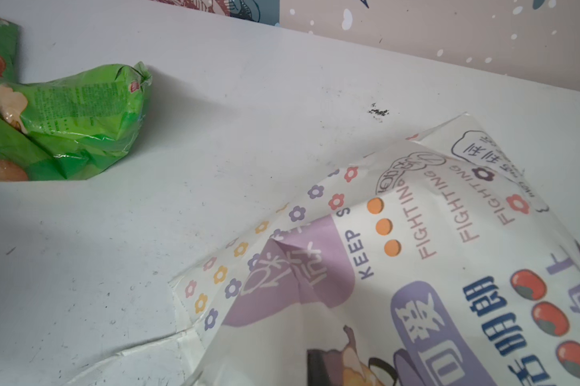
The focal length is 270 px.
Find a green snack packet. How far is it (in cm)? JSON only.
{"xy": [55, 130], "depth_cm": 24.7}
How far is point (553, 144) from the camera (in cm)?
38.1
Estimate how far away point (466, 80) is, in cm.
43.1
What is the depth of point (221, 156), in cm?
32.5
